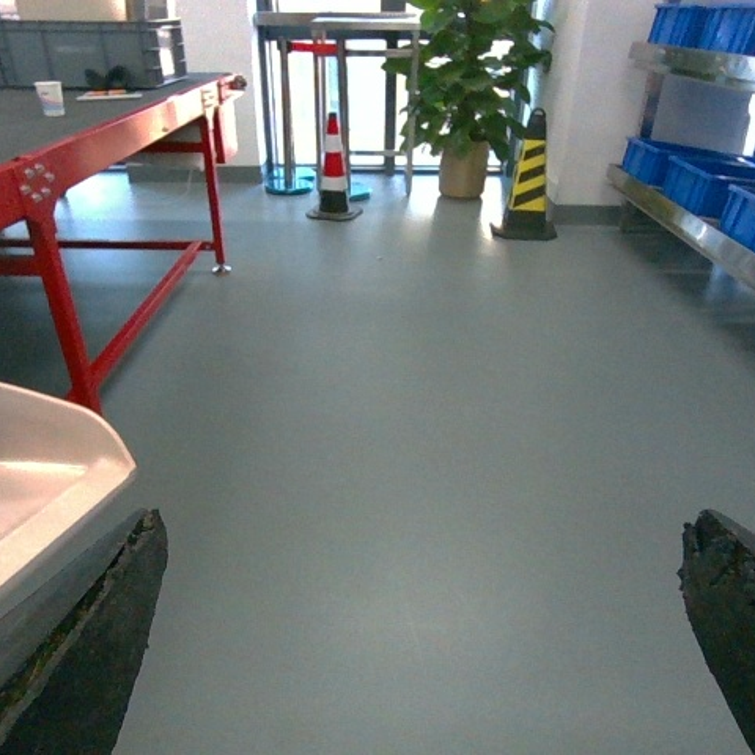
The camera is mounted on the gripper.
claw tip to the tray @ 21,472 distance	27 centimeters
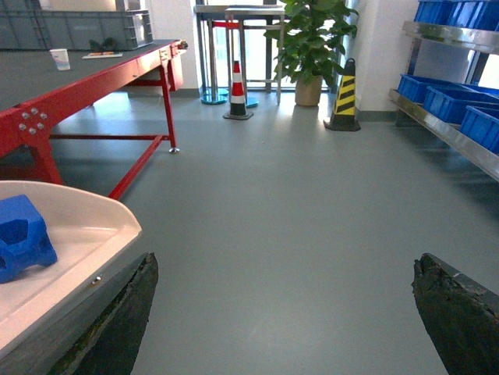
claw tip to the tray @ 93,234 distance	27 centimeters
